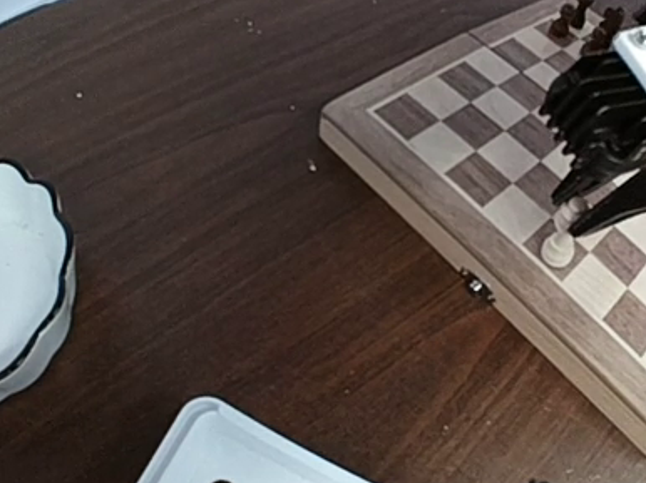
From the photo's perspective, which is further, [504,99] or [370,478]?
[504,99]

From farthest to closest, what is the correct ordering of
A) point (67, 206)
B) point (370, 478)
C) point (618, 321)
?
point (67, 206), point (618, 321), point (370, 478)

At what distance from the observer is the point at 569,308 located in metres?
0.277

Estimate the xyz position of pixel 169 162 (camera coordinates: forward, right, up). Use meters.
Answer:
(0.342, -0.096, 0.048)

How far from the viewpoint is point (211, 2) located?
1.421 feet

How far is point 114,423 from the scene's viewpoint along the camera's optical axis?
256 millimetres

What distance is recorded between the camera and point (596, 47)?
39.1 centimetres

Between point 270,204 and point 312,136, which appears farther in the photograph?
point 312,136

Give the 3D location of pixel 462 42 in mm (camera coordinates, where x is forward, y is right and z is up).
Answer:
(387, 101, 146)

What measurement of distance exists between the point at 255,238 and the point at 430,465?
15.5 centimetres

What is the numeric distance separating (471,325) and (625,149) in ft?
0.559

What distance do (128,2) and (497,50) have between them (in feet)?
1.000

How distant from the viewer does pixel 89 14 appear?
0.420m

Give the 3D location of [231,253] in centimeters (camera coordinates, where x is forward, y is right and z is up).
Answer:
(31.1, -5.1, -0.7)

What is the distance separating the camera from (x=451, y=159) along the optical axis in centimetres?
32.5

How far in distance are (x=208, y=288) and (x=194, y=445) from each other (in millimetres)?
93

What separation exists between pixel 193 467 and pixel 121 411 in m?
0.049

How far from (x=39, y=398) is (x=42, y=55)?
0.884 feet

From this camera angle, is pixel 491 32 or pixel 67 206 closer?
pixel 67 206

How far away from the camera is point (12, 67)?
1.253 feet

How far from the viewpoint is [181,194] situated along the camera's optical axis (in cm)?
33.0

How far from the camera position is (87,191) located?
32.6cm

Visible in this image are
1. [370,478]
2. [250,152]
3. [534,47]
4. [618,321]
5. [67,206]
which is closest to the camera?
[370,478]
